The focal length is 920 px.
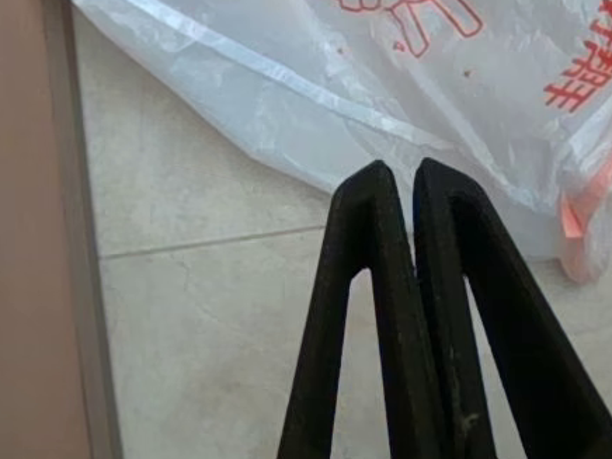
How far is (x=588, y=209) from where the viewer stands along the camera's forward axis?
523 millimetres

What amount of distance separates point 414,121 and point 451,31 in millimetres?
64

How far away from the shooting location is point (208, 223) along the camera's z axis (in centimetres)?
67.7

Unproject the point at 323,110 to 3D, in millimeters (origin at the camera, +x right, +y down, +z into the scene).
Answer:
(12, -83, 641)

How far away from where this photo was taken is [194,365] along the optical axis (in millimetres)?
663

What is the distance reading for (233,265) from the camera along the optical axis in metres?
0.672

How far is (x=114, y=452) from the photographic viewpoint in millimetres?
618

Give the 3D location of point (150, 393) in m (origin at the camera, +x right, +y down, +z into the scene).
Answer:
(-0.111, 0.117, 0.661)

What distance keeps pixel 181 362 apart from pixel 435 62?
0.276 metres

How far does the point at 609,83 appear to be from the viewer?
549mm

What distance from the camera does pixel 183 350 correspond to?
0.664m

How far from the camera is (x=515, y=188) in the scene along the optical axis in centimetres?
54.7

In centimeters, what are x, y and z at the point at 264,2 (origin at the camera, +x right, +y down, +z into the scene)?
(-2.8, -15.5, 62.7)

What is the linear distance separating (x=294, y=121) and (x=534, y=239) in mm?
183

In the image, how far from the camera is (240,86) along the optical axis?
2.040 feet
